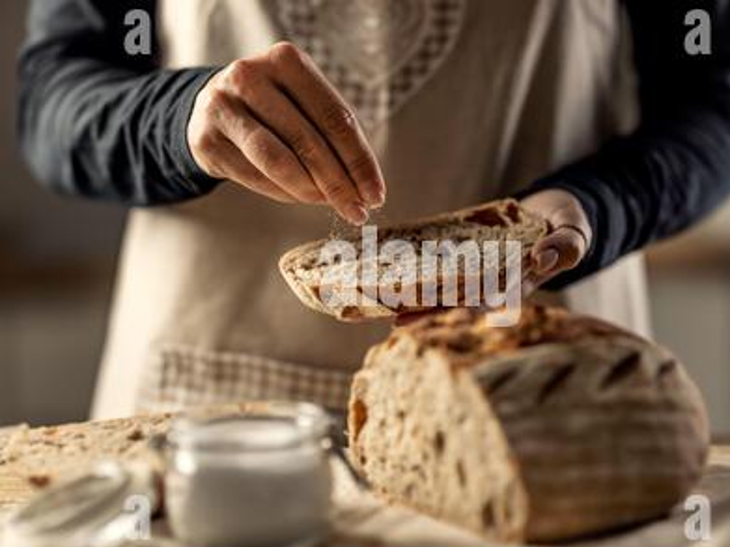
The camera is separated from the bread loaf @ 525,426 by 106 cm.
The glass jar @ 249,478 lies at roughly 103 cm from the camera.
